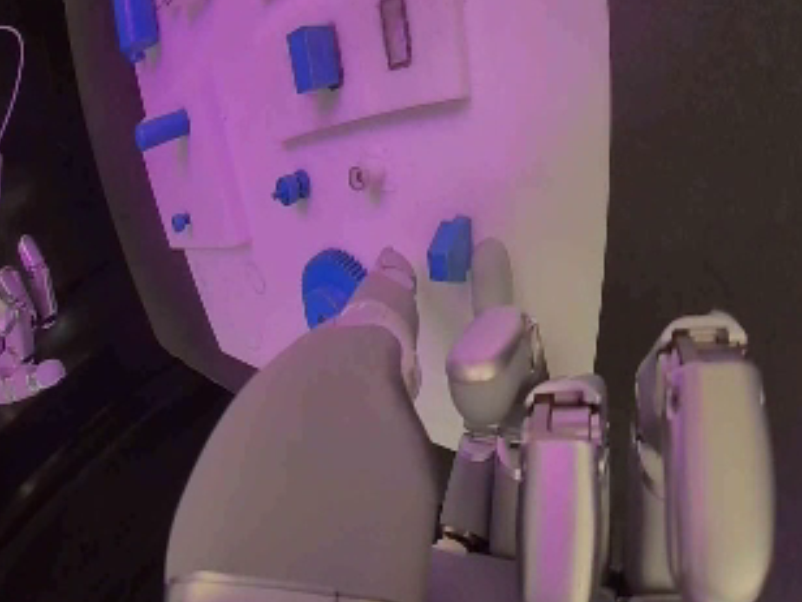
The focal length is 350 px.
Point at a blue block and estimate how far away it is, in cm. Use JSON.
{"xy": [316, 50], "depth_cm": 12.2}
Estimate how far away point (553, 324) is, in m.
0.15
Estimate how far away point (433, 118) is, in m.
0.13
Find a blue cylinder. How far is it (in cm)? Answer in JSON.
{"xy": [162, 129], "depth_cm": 18.0}
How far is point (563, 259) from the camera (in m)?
0.13
